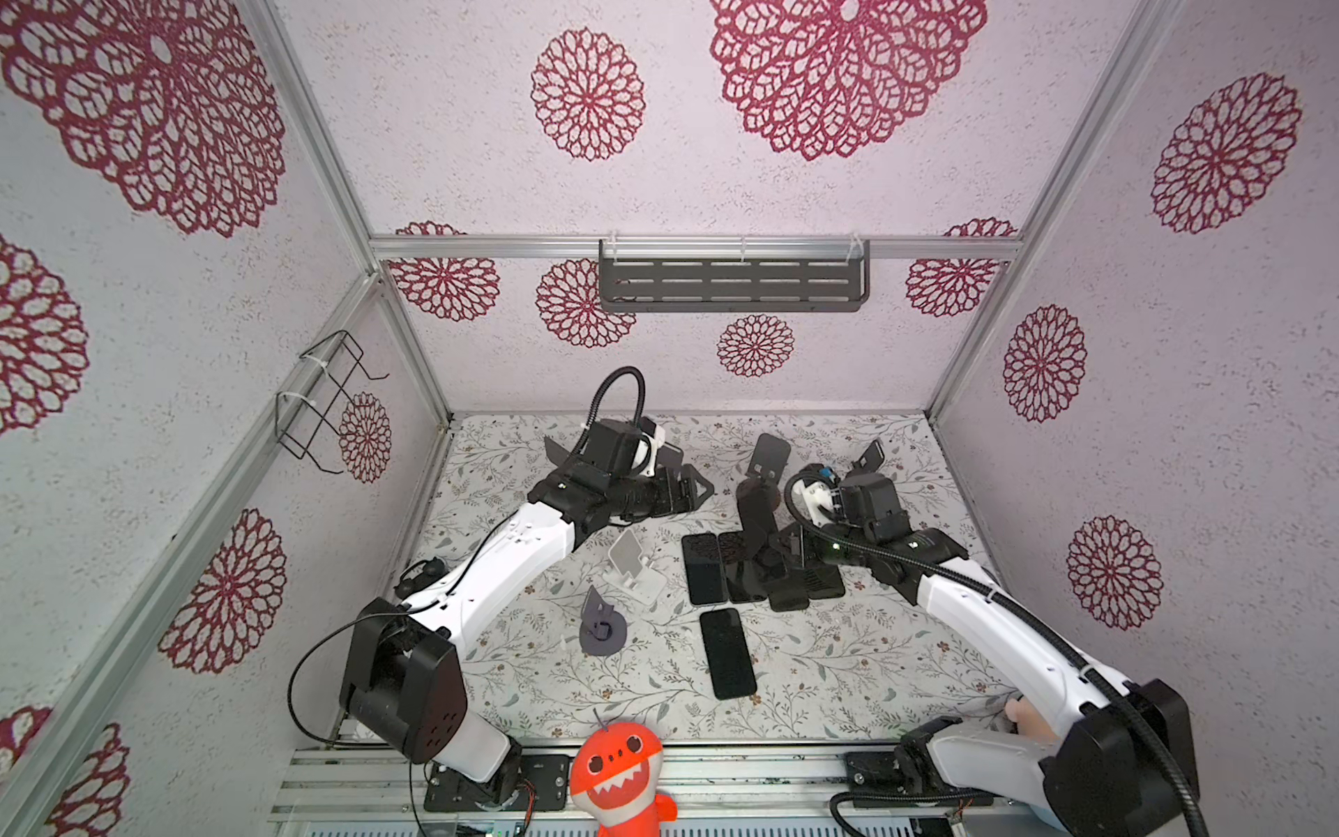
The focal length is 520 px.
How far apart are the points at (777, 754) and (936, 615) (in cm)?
37.9
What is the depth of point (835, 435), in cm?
120.5
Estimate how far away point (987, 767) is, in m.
0.56
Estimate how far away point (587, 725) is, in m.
0.81
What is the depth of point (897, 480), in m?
1.12
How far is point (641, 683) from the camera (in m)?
0.85
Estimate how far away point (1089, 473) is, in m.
0.84
